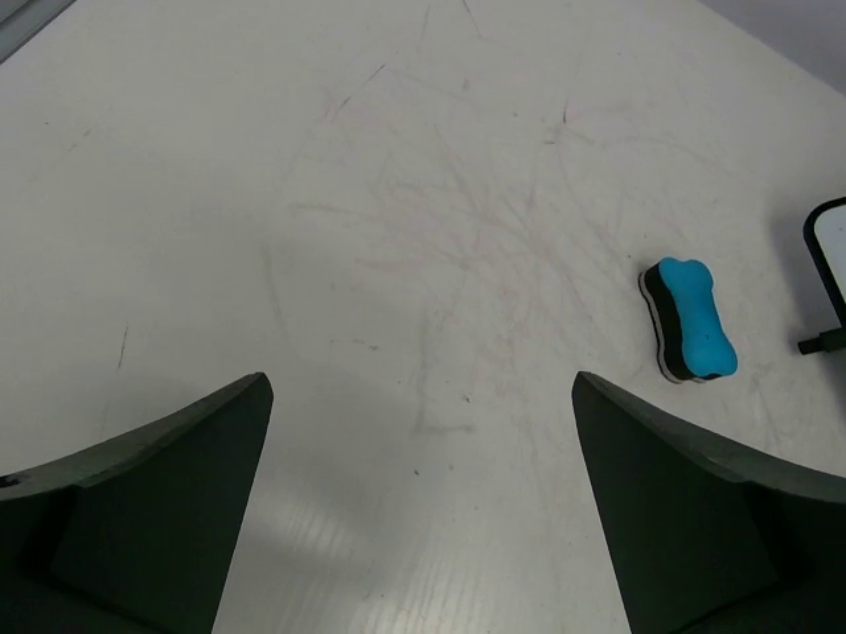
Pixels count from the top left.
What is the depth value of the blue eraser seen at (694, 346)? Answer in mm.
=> Its depth is about 285 mm.
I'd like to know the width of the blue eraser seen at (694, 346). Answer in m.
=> It measures about 0.035 m.
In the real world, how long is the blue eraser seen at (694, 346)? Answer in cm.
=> Estimated 7.4 cm.
